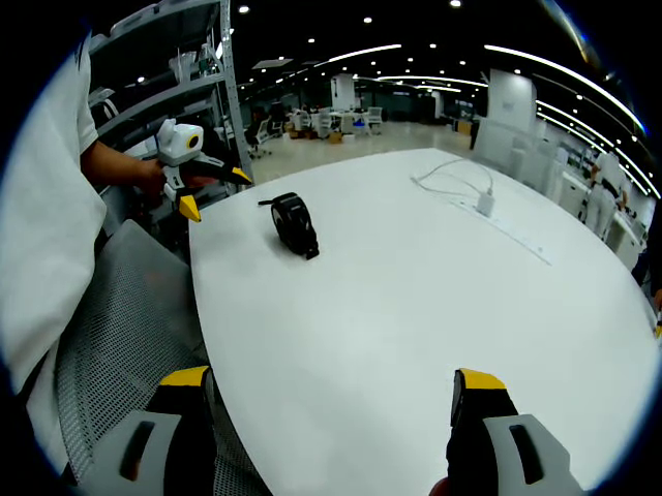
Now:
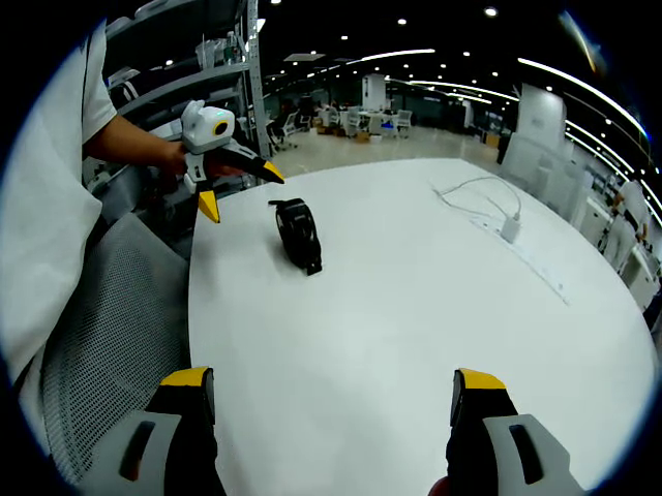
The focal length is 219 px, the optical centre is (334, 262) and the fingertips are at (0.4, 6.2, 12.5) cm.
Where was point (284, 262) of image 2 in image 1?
[283, 251]
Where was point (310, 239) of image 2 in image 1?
[306, 228]
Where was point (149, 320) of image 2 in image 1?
[158, 320]
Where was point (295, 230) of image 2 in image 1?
[293, 220]
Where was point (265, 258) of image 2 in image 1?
[264, 250]
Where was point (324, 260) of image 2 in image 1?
[320, 246]
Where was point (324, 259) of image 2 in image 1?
[320, 246]
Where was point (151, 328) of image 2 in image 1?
[160, 326]
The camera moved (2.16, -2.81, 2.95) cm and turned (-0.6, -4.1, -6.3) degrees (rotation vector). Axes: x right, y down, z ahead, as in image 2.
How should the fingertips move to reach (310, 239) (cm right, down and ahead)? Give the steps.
Match in image 1: (306, 228)
Lens distortion: small
Corrected for the turn = (306, 228) rotated by (0.6, 4.1, 6.3) degrees = (326, 224)
Parallax in x = 326 - 310 = 16 px
Pixels from centre = 326 - 334 = -8 px
Depth = (focal length · move right - pixels from centre · move ahead) / parallax = (219 · 2.16 - (-8) · 2.95) / 16 = (473.04 - (-23.6)) / 16 = 496.64 / 16 = 31.0 cm
Right of the camera = (x - centre x) · depth / focal length = (310 - 334) · 31.0 / 219 = -3.4 cm
Down from the camera = (y - centre y) · depth / focal length = (239 - 262) · 31.0 / 219 = -3.3 cm
From the fingertips = (right, down, depth) - fingertips = (-3.4, -3.3, 31.0) - (0.4, 6.2, 12.5) = (-3.8, -9.5, 18.5) cm
Would the fingertips close on that exact spot? no
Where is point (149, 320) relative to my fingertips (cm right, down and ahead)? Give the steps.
Match in image 1: (158, 320)
Lens distortion: too large to triangulate
Estimated depth ≈ 21.1 cm
Right of the camera ≈ -25.1 cm
Down from the camera ≈ 7.9 cm
From the fingertips = (right, down, depth) - fingertips = (-25.1, 7.9, 21.1) - (0.4, 6.2, 12.5) = (-25.5, 1.7, 8.6) cm
Would the fingertips close on that exact spot? no
